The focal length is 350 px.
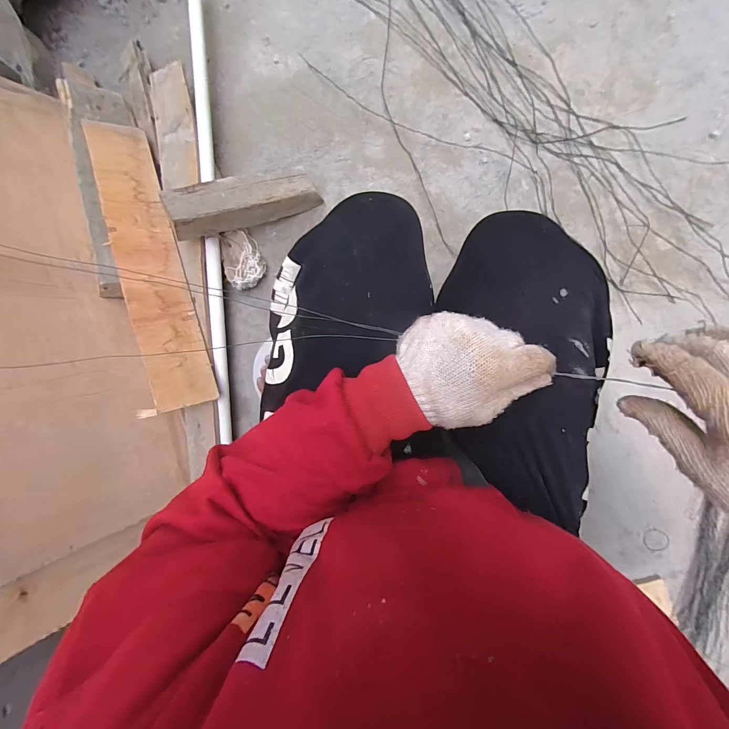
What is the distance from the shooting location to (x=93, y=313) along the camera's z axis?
0.533 meters

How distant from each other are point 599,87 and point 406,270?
58.3 centimetres

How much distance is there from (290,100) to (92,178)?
34.8 centimetres

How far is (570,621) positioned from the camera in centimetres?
19.3

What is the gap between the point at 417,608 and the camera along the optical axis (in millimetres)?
197

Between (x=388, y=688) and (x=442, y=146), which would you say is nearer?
(x=388, y=688)

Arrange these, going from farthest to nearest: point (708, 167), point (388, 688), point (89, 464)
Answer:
point (708, 167) > point (89, 464) > point (388, 688)

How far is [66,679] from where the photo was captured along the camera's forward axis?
0.568 ft

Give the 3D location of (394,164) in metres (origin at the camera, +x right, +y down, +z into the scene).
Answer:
(0.052, -0.347, 0.613)

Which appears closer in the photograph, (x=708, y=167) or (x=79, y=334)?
(x=79, y=334)

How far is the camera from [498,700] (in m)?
0.160

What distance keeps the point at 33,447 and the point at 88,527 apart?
0.398ft

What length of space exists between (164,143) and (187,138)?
0.046 m

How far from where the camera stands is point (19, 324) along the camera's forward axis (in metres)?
0.473

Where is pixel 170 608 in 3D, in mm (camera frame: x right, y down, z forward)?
(-112, 141, 205)

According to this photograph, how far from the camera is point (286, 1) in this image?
62.9 centimetres

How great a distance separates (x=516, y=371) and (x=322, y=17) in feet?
2.435

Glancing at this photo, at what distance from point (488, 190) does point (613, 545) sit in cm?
62.9

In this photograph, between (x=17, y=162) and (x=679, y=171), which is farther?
(x=679, y=171)

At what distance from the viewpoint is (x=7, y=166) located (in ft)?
1.624

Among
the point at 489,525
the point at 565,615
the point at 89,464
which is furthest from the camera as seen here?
the point at 89,464

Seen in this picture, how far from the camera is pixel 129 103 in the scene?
614 mm

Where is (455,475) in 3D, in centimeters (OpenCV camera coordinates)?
(8.5, 10.3, 32.9)
